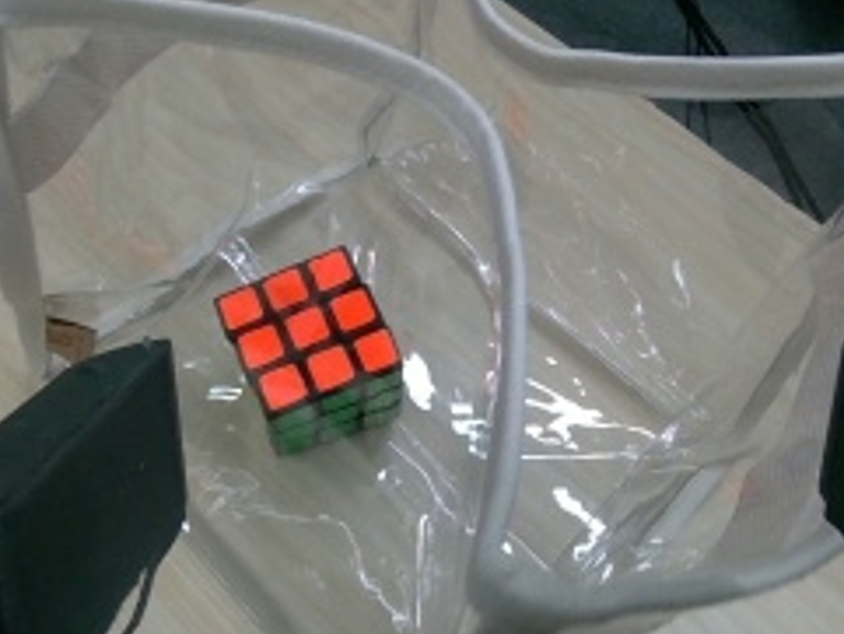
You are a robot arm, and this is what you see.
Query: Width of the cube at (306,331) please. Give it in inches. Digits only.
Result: 2.1
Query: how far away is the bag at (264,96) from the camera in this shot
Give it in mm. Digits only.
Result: 436
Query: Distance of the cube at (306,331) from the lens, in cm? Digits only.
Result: 28.8
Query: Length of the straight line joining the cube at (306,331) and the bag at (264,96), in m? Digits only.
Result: 0.205
